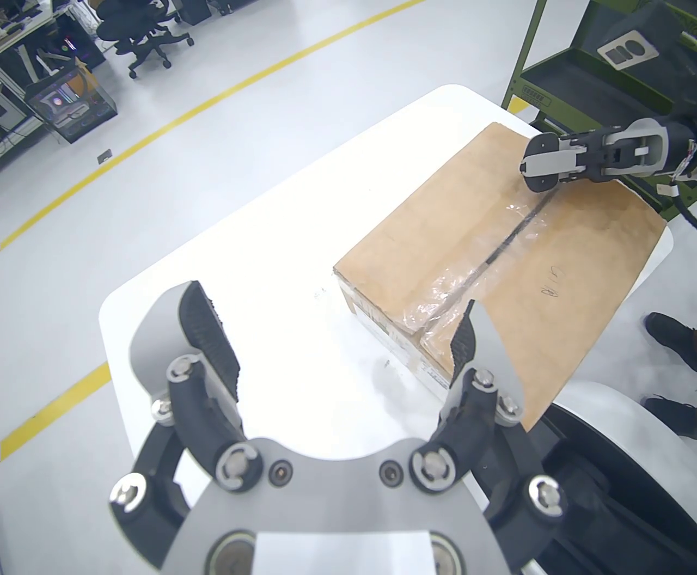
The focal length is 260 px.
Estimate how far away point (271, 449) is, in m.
0.063
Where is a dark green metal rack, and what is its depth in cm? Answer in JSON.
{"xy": [577, 92], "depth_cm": 79.4}
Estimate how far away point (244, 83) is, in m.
1.916
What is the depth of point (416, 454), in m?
0.060
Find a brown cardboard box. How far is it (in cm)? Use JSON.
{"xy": [555, 284], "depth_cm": 25.4}
